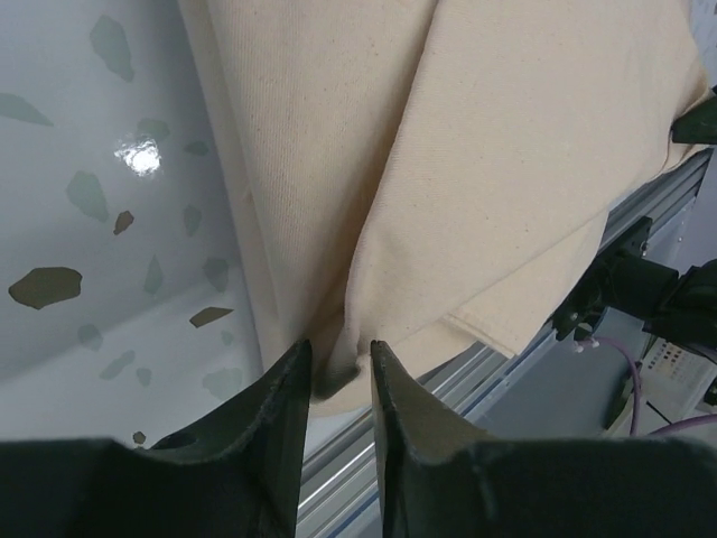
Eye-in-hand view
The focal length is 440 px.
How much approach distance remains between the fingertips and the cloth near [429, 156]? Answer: About 5.5 centimeters.
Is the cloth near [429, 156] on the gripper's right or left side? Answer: Right.
